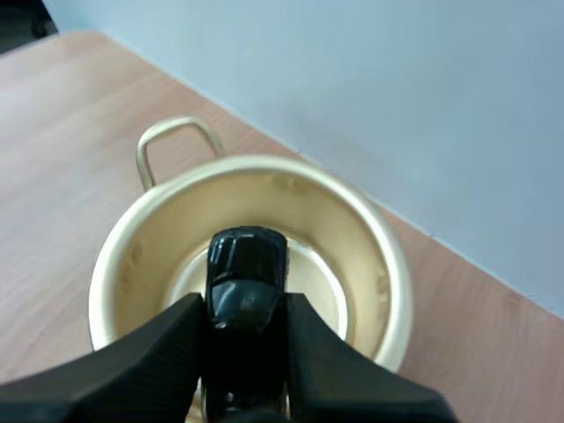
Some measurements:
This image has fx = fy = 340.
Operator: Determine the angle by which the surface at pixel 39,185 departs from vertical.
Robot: 90°.
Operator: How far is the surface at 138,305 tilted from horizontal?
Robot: 83°.
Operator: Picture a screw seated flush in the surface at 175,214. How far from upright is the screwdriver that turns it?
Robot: 89°.
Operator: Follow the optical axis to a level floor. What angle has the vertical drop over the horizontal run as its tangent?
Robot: 55°.
